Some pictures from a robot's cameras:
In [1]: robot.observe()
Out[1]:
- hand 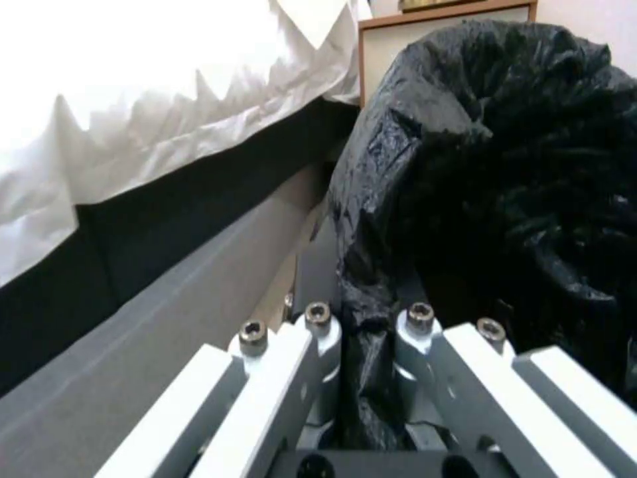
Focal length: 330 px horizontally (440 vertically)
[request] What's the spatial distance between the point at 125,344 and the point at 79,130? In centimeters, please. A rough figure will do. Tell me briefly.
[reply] Around 22 cm.
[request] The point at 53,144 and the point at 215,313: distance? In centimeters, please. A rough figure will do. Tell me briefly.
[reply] roughly 34 cm
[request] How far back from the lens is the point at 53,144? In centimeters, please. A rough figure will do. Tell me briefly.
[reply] About 31 cm.
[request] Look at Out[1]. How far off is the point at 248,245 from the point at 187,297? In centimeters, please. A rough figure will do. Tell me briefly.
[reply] Around 18 cm, point to point.
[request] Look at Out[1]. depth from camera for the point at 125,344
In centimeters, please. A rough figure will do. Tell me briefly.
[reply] Close to 44 cm.
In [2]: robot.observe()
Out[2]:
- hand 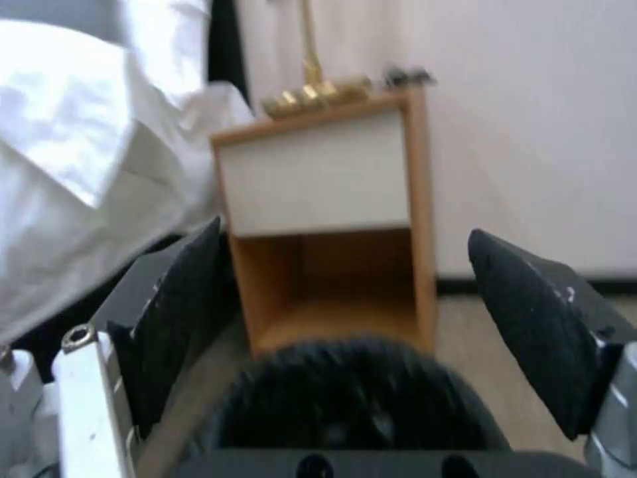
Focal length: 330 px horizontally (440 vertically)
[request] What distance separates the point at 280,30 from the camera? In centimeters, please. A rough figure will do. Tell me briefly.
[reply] Roughly 87 cm from the viewpoint.
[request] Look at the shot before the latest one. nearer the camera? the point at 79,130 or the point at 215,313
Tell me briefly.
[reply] the point at 79,130
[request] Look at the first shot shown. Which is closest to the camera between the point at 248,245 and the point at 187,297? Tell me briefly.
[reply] The point at 187,297 is closest.
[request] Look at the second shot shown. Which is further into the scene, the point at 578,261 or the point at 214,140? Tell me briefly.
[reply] The more distant is the point at 578,261.
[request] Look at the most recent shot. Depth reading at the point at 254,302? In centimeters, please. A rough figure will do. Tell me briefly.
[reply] Maybe 76 cm.
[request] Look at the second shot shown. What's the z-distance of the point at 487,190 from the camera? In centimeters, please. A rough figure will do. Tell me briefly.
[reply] It's roughly 79 cm from the lens.
